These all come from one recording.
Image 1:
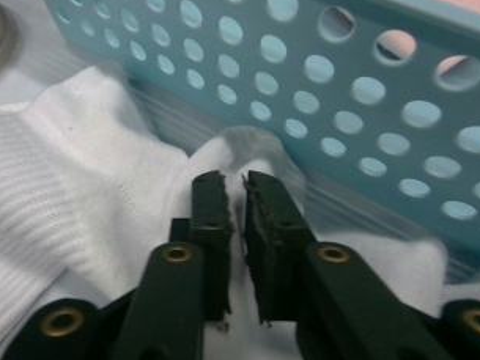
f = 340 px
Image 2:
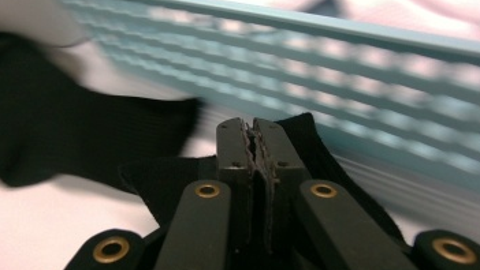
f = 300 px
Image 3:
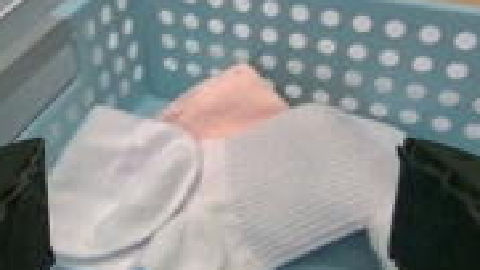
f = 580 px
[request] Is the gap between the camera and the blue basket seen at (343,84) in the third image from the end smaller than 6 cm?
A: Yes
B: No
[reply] B
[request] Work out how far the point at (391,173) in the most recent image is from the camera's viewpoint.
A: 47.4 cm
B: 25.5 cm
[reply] B
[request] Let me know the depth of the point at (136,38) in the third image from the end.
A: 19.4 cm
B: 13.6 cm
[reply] B
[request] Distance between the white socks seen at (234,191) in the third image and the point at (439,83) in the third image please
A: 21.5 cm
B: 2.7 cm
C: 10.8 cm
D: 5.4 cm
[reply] C
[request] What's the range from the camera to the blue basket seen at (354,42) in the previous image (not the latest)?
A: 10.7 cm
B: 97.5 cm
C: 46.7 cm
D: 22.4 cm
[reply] A
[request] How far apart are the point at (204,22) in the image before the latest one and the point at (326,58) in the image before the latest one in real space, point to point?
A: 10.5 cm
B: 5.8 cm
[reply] B
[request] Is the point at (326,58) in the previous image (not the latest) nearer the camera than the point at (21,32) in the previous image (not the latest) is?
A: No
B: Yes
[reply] B
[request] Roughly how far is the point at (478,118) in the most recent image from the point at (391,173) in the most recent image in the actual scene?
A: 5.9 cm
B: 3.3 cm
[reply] A
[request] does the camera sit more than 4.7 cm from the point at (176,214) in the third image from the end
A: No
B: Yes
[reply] B
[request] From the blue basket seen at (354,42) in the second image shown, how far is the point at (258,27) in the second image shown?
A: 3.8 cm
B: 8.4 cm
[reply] A
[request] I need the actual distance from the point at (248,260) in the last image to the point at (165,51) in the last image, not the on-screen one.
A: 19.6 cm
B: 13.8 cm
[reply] B
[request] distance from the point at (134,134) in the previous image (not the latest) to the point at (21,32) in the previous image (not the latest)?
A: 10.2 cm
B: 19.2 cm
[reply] B
